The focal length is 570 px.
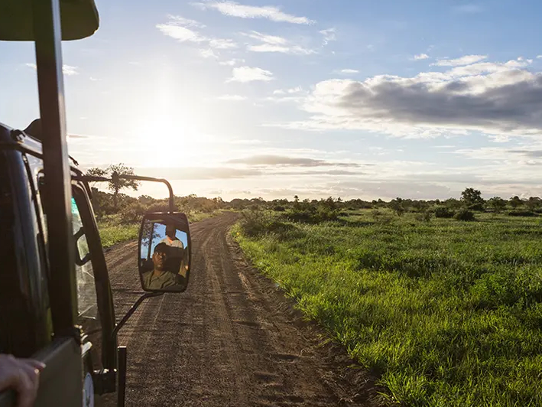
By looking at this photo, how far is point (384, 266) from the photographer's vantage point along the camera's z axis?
13782mm

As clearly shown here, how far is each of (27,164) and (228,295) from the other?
945cm

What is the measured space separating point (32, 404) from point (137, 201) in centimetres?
7108

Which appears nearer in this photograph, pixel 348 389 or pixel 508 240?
pixel 348 389

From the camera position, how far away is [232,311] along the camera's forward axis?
30.9ft

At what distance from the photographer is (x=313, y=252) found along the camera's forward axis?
58.0 feet

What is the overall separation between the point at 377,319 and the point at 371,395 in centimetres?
263

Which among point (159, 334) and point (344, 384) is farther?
point (159, 334)

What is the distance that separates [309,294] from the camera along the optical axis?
33.5 feet

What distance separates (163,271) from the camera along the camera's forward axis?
101 inches

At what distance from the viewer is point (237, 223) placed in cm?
4384

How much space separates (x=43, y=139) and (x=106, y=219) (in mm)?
36561

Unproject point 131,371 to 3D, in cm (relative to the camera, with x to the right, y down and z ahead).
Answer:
(-151, 181, 598)

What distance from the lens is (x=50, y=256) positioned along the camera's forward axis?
1.62 m

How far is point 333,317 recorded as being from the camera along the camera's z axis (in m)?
8.31

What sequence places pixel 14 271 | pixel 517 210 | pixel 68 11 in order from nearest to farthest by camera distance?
1. pixel 14 271
2. pixel 68 11
3. pixel 517 210

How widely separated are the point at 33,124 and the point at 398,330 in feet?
20.2

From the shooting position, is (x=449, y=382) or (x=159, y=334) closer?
(x=449, y=382)

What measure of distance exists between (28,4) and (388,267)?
12.1 m

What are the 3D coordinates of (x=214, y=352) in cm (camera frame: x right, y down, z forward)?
(-69, 181, 681)

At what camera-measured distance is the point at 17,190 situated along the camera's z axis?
5.34 feet

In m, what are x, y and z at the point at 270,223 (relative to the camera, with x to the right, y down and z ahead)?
(-0.07, 1.07, 30.84)

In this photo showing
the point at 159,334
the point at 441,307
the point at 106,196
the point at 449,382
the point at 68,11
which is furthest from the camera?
the point at 106,196
